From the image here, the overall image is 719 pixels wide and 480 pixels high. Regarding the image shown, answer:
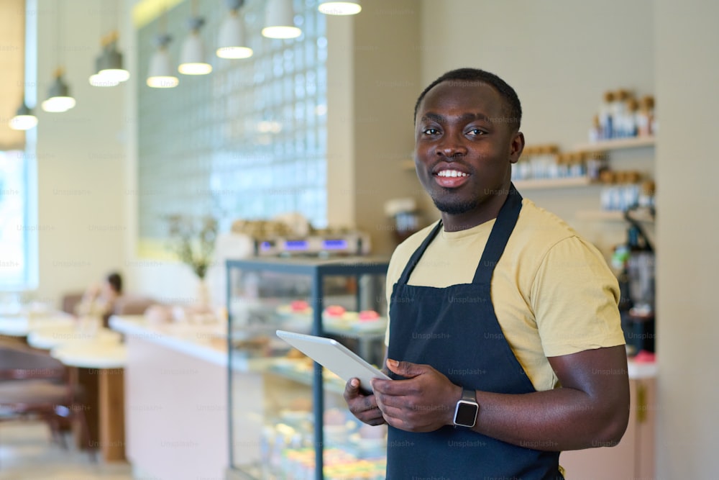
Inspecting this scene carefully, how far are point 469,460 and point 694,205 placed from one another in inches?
67.3

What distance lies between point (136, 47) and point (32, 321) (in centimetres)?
387

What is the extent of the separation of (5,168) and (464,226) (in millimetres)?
8771

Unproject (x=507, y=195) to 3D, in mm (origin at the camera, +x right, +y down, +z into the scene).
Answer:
(271, -81, 1407)

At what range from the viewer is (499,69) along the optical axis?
4805mm

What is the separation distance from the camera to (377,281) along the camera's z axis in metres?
2.94

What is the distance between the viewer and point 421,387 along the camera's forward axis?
4.13ft

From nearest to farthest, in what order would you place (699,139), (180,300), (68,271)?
(699,139), (180,300), (68,271)

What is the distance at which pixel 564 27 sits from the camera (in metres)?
4.35

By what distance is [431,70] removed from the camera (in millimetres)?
5363

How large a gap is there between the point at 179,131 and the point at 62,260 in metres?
2.45

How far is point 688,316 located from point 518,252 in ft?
5.48

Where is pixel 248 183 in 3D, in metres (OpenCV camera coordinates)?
(-0.97, -0.49, 6.71)

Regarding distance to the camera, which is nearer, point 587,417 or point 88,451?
point 587,417

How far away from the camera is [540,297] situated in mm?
1261

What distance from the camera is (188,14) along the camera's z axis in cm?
795

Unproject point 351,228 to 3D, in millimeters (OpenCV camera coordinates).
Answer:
(-53, -74, 4992)

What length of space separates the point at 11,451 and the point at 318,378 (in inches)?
152

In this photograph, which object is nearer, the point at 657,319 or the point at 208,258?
the point at 657,319

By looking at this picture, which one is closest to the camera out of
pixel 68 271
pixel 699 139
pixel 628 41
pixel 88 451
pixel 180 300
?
pixel 699 139

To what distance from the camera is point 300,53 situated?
229 inches

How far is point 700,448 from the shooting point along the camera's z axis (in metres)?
2.66

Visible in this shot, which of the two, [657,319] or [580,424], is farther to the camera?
[657,319]
